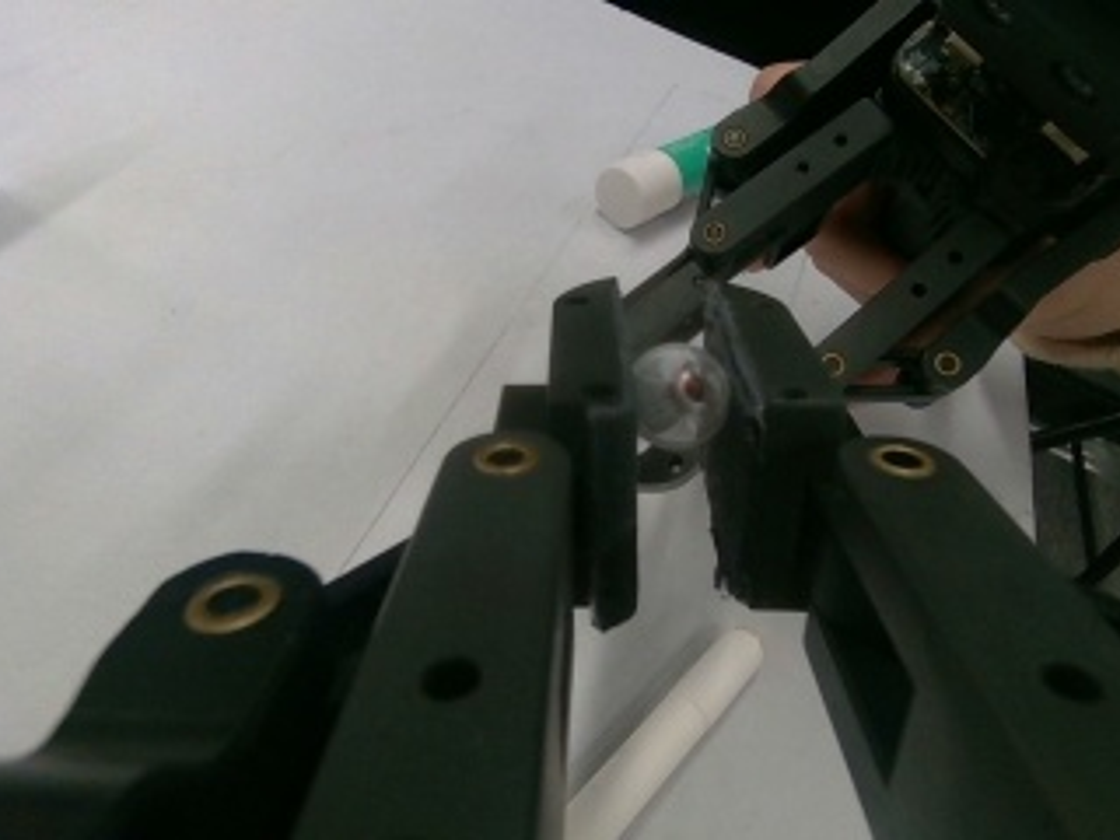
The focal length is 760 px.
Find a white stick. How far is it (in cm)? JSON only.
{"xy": [610, 799], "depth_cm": 16.7}
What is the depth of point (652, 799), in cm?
18.0
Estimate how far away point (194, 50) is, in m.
0.310
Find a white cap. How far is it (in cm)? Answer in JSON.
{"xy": [638, 190], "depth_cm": 29.5}
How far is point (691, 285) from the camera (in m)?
0.161
